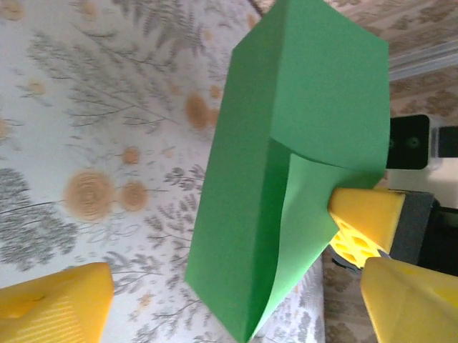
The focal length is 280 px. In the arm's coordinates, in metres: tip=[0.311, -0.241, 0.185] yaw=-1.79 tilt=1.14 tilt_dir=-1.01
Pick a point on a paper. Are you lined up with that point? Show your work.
Paper: at (303, 130)
Where the gripper would land if lowered straight down: (23, 259)
Gap right in the image ≈ 0.055 m
Gap up in the image ≈ 0.067 m
Image right, in the arm's axes = (cos(yaw), sin(yaw)) = (cos(-1.79), sin(-1.79)) = (-0.217, -0.976)
Image up, in the arm's axes = (-sin(yaw), cos(yaw)) = (0.976, -0.217)
Move = gap right × image right + gap up × image up = 0.055 × (-0.217, -0.976) + 0.067 × (0.976, -0.217) = (0.053, -0.068) m
New position = tip + move = (0.311, -0.241) + (0.053, -0.068) = (0.364, -0.309) m
Length of the move = √(0.053² + (-0.068)²) = 0.086 m
Lined up (within 0.02 m)? 0.086 ≥ 0.02, so no
